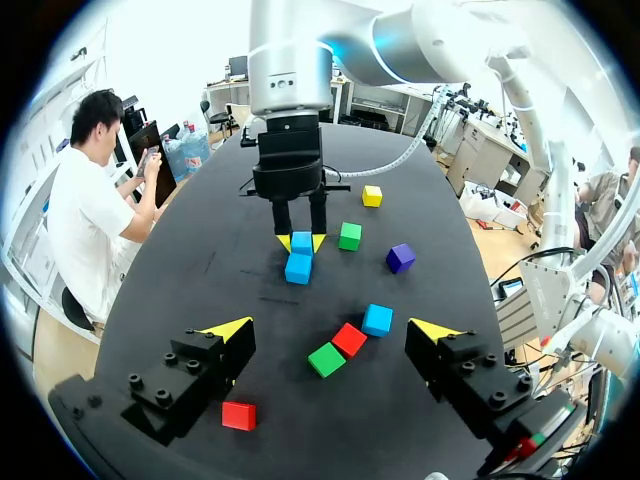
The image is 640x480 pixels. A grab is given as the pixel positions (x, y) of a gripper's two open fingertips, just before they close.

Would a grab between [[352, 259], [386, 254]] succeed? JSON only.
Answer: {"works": false, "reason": "finger_hits_object"}

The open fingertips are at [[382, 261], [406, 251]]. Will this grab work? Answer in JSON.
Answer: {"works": true}

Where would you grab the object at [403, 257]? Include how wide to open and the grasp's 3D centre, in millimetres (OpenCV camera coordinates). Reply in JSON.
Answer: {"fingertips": [[380, 267], [416, 259]], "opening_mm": 69, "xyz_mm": [110, 30, 319]}

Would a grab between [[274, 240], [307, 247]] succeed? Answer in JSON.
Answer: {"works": false, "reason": "misses"}

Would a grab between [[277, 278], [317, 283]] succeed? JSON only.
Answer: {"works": true}

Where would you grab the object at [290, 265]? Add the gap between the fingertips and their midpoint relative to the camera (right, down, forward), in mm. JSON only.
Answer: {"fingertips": [[281, 269], [317, 275]], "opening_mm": 52, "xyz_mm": [-43, 40, 295]}

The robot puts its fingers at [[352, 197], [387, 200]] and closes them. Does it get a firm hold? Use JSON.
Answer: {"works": true}

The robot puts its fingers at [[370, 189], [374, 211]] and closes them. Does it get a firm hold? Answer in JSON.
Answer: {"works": true}

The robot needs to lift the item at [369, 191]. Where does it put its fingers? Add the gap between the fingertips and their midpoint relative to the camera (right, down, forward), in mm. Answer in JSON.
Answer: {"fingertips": [[357, 199], [382, 200]], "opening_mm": 53, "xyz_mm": [81, -89, 410]}

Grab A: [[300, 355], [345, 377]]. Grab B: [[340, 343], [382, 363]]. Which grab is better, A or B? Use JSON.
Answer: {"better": "A", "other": "finger_hits_object"}

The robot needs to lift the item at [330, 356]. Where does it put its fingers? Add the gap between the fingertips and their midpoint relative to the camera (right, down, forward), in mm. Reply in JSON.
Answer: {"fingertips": [[321, 338], [352, 368]], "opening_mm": 53, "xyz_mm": [8, 131, 229]}

